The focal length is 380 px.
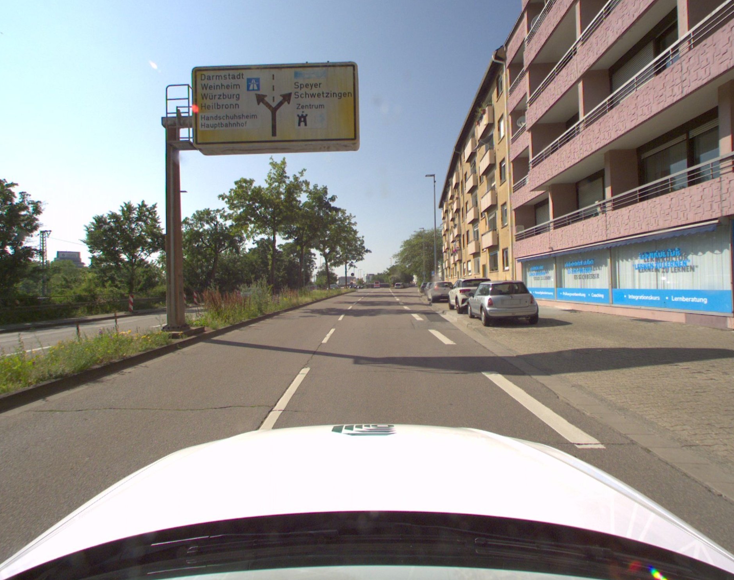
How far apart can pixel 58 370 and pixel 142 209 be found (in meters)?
27.3

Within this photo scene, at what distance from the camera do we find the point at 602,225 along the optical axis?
44.4 ft

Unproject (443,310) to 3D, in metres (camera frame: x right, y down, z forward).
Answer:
(3.83, 0.98, 19.34)

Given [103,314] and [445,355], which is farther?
[103,314]

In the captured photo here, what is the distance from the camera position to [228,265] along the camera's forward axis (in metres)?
51.7

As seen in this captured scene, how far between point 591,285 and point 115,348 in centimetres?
1575

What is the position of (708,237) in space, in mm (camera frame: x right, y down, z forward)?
(8460, -1289, 9638)

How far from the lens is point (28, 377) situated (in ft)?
18.1

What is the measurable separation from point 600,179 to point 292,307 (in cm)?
1635

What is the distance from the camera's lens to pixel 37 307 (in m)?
20.0

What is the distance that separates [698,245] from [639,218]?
79.6 inches

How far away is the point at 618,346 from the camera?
799cm

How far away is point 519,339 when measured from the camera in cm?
972

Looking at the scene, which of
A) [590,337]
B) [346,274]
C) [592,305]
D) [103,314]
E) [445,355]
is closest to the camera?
[445,355]

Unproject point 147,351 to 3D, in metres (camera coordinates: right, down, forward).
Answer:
(-4.62, 1.26, 7.89)

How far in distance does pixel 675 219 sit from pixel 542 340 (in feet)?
16.9

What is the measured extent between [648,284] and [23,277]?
30147 mm

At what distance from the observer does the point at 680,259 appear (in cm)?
1034

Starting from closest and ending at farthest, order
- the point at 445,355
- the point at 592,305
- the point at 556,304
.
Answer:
1. the point at 445,355
2. the point at 592,305
3. the point at 556,304

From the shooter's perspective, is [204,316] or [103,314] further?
[103,314]

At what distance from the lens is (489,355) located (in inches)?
311

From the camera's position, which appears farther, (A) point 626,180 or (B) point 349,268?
(B) point 349,268

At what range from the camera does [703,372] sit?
578 cm
